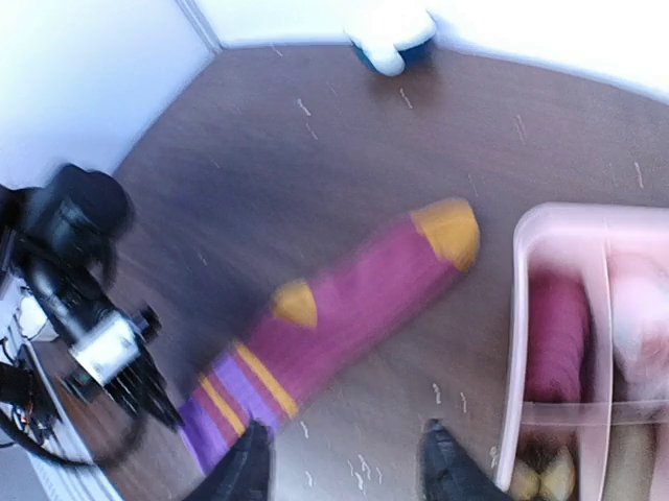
Operator: Need to know how much deeper pixel (174, 281) is than pixel (452, 363). Use centimetres.
Robot: 13.3 centimeters
Operator: Need to know how much deeper pixel (320, 140) is than pixel (446, 419). Use centimetres.
Robot: 18.3 centimeters
Operator: Need to know how much deeper pixel (330, 67) is than pixel (251, 480). Use centimetres.
Robot: 42.8 centimeters
